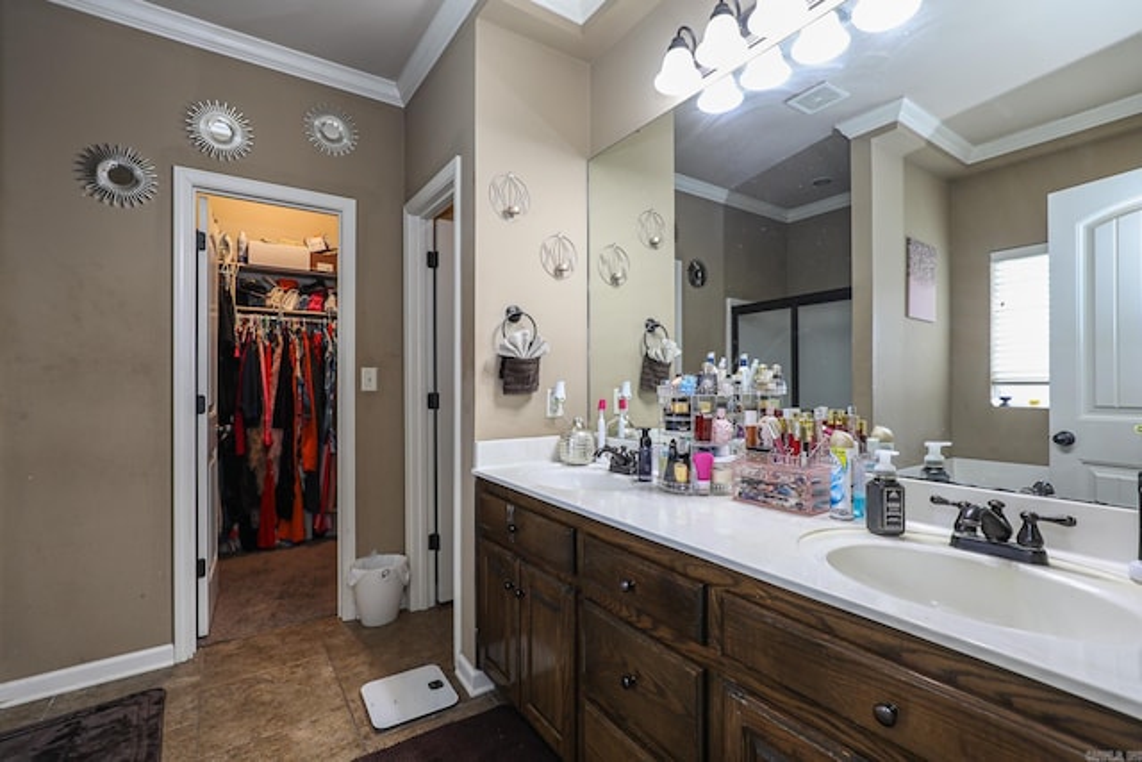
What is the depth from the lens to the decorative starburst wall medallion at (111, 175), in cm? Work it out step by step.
Edge pixels: (76, 175), (157, 175)
Physical size parallel to the image plane ≈ 32.7 cm
Apparent size = 157 - 76 = 81 px
Focal length ≈ 530 px
Depth = focal length · physical size / apparent size = 530 · 32.7 / 81 = 214.0 cm
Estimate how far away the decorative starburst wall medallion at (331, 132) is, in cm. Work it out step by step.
Edge pixels: (305, 132), (357, 132)
Physical size parallel to the image plane ≈ 25.5 cm
Apparent size = 357 - 305 = 52 px
Depth = focal length · physical size / apparent size = 530 · 25.5 / 52 = 259.9 cm
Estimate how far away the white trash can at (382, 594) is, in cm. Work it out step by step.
Edge pixels: (377, 553), (377, 627)
Physical size parallel to the image plane ≈ 35.7 cm
Apparent size = 627 - 553 = 74 px
Depth = focal length · physical size / apparent size = 530 · 35.7 / 74 = 255.7 cm
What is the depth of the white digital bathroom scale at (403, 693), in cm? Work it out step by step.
Edge pixels: (366, 714), (452, 685)
Physical size parallel to the image plane ≈ 34.1 cm
Apparent size = √((452 - 366)² + (714 - 685)²) = 91 px
Depth = focal length · physical size / apparent size = 530 · 34.1 / 91 = 198.6 cm
